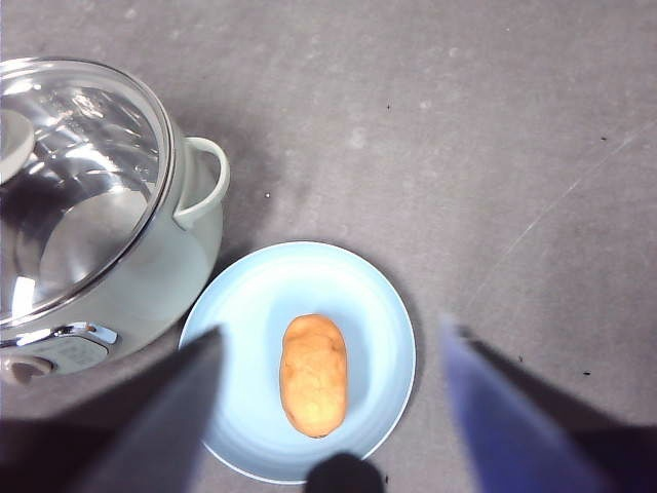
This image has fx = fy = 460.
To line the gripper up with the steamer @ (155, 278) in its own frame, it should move 5 inches left and 3 inches down.
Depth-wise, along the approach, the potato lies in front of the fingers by 7 inches.
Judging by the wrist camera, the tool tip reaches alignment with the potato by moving down.
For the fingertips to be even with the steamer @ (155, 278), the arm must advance 8 inches.
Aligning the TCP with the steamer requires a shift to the left.
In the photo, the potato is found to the left of the gripper.
